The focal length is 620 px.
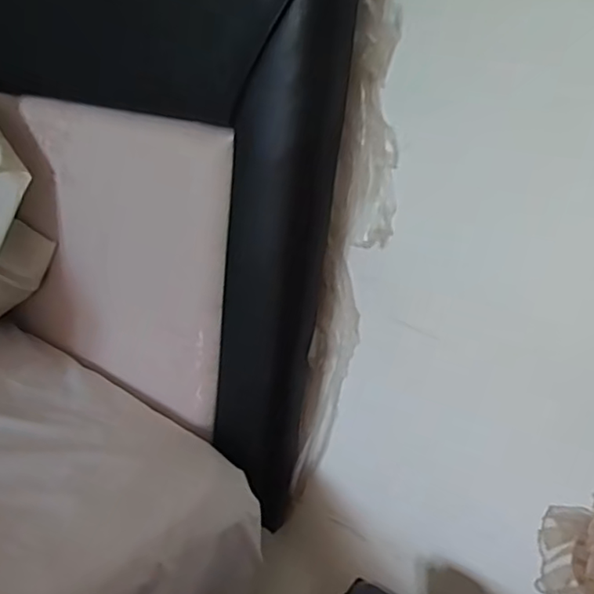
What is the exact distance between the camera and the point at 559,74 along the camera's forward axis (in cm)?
58.5

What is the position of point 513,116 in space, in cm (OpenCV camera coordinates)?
(17.4, -14.7, 59.6)

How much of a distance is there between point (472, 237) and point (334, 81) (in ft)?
0.629

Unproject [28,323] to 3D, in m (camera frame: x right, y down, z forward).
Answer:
(-0.398, 0.037, 0.868)

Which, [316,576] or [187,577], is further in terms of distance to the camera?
[316,576]

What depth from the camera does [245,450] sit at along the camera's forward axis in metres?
0.718

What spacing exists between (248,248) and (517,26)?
0.926ft

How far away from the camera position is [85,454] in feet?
2.038

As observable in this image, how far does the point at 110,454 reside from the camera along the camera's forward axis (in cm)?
63.4

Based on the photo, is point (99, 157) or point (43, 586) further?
point (99, 157)

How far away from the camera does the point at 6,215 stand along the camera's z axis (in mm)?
743

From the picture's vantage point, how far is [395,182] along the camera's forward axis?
0.602 metres

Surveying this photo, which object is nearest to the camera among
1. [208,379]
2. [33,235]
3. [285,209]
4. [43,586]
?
[43,586]

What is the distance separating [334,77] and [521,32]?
148 millimetres

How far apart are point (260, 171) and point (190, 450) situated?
316 millimetres

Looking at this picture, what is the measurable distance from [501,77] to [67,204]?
0.500 metres

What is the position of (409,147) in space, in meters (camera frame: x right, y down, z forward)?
(0.091, -0.126, 0.594)

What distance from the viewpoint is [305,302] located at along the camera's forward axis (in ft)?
2.142

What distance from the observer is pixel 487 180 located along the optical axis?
61.3 centimetres

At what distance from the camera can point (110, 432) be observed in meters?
0.673

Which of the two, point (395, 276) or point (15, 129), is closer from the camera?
point (395, 276)

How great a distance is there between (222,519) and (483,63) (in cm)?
46.9

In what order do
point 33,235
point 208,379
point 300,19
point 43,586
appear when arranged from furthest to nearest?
point 33,235
point 208,379
point 300,19
point 43,586
